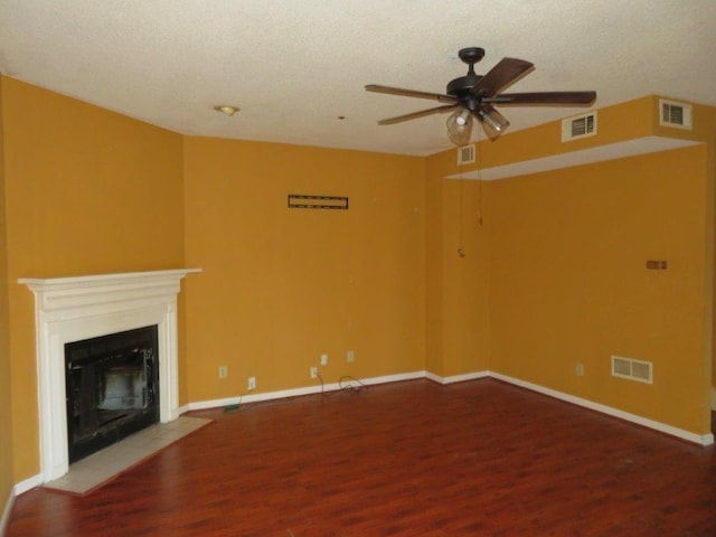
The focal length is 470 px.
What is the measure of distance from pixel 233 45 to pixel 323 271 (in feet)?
9.61

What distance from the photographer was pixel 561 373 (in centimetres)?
488

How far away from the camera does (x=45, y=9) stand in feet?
7.02

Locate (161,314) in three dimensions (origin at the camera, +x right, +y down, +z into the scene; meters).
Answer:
(-1.73, 0.41, 4.17)

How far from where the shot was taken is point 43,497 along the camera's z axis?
298 cm

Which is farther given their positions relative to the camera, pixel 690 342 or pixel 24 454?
pixel 690 342

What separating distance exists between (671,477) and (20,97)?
4977mm

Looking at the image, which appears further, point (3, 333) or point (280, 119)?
point (280, 119)

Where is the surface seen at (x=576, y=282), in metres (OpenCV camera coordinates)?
(2.17, 0.14, 4.70)

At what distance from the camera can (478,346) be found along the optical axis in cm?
572

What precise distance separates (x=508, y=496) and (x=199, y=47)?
3225 mm

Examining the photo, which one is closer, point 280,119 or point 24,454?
point 24,454

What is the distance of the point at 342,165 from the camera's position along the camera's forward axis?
5215 millimetres

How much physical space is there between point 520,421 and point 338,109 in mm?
3151

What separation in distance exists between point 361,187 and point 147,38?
10.3ft

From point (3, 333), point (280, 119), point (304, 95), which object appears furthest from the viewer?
point (280, 119)

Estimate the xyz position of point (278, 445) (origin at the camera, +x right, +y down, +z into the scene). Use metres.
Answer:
(-0.64, 1.43, 3.81)

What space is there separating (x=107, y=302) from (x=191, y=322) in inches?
41.5

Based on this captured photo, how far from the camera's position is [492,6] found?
2115 millimetres

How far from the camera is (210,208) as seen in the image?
4.62 meters

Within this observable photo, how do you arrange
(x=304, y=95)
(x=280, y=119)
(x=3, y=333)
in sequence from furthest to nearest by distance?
1. (x=280, y=119)
2. (x=304, y=95)
3. (x=3, y=333)

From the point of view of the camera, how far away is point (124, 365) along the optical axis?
391cm

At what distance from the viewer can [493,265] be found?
571 centimetres
